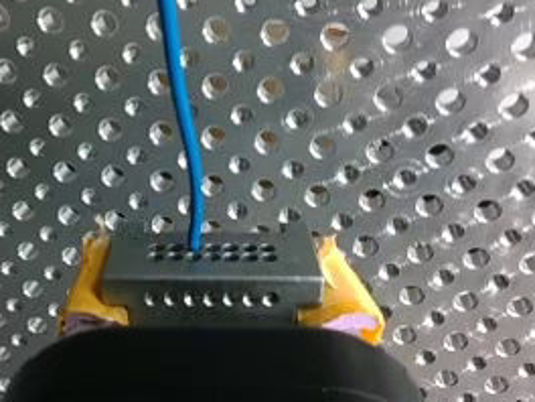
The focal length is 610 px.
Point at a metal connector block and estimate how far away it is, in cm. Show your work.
Pixel: (238, 285)
Edge pixels: (104, 274), (321, 277)
Apparent size = √((321 − 104)² + (277 − 274)²) = 217 px
True size ≈ 4.3 cm
Depth = focal length × true size ÷ apparent size = 610 × 4.3 ÷ 217 = 12.1 cm
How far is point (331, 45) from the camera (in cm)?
20.6
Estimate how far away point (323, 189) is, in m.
0.23
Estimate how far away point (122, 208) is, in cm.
24.7
